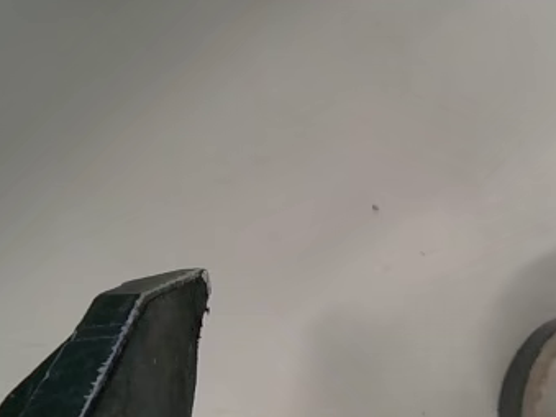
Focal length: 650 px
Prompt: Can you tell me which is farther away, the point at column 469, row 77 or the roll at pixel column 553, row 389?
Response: The point at column 469, row 77.

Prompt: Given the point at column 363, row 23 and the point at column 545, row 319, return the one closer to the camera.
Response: The point at column 545, row 319.

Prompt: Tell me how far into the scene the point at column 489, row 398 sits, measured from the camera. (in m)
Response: 0.133 m.

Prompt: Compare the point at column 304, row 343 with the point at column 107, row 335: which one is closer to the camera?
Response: The point at column 107, row 335.

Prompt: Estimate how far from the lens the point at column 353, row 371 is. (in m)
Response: 0.138 m.

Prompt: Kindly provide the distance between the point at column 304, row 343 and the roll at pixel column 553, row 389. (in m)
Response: 0.055 m.

